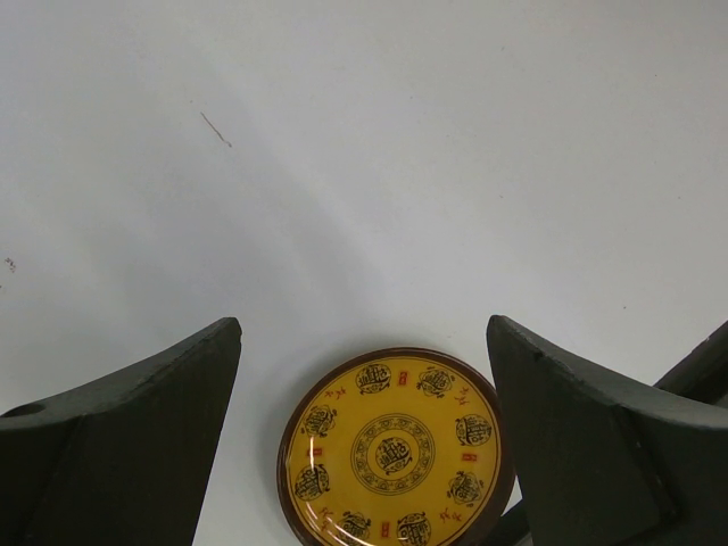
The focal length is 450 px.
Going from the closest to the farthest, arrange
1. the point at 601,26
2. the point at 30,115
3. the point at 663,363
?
the point at 30,115, the point at 601,26, the point at 663,363

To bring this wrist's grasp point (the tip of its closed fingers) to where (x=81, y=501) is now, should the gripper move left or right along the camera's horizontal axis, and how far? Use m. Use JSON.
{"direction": "left", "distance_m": 0.043}

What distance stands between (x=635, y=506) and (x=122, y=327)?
10.58 inches

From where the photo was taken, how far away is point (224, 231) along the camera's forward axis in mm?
264

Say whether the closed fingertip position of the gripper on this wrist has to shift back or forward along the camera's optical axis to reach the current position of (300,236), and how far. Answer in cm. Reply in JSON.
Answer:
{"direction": "forward", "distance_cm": 12.1}

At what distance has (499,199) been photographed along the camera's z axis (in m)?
0.28

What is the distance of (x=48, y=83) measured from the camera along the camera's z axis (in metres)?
0.25

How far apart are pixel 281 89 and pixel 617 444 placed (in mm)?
252

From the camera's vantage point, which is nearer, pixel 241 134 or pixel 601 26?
pixel 241 134

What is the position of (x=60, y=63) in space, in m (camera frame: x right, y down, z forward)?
(-0.172, -0.119, 0.246)

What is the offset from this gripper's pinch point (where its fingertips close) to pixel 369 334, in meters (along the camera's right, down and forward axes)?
(0.003, 0.019, 0.131)

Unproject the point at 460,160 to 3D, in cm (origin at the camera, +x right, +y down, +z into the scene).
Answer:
(5.8, -7.3, 28.0)

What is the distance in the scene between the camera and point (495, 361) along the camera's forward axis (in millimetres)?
142

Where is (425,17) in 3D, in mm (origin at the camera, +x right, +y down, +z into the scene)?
(35, -158, 269)

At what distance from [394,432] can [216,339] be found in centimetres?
18.7

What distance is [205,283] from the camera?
0.27 meters

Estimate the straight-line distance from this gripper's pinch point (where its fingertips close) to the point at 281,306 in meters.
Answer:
0.13

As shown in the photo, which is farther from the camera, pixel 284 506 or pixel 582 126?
pixel 582 126

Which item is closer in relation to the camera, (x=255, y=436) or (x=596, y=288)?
(x=255, y=436)

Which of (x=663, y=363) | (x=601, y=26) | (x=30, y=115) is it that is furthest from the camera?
(x=663, y=363)

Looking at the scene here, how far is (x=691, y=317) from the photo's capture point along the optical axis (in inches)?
12.25

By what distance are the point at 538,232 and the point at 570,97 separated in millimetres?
90

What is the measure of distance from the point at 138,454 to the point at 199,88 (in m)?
0.23

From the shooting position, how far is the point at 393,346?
284mm

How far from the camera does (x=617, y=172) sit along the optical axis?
29.4 cm

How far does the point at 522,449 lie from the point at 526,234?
0.646 ft

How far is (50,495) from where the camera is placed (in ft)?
0.21
